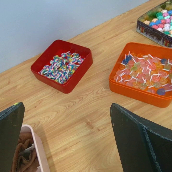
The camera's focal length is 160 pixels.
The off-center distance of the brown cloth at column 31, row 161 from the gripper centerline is 89 millimeters to the left.
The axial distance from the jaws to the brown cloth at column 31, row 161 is 22 millimeters.
